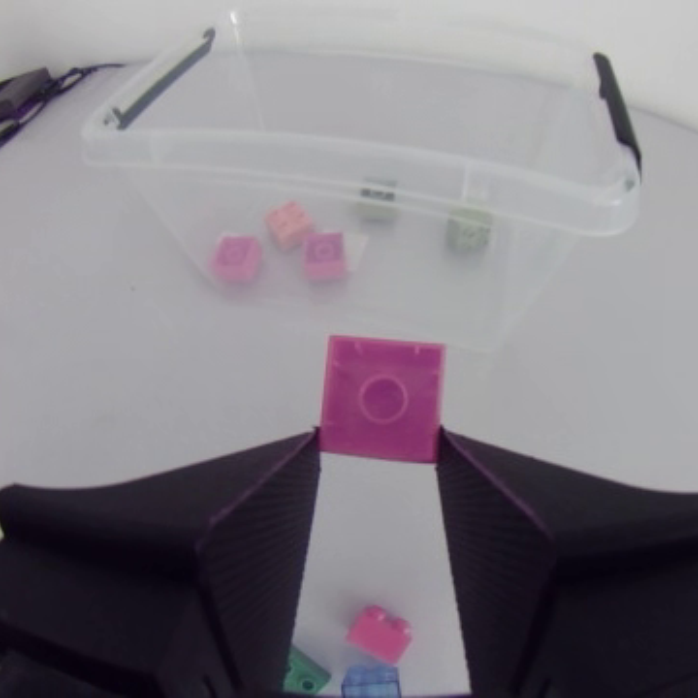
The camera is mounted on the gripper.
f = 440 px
**What distance separates the pink duplo brick from the camera?**
0.11 meters

**For a 0.01 meters opening, is the pink duplo brick narrow enough? Answer yes or no.**
no

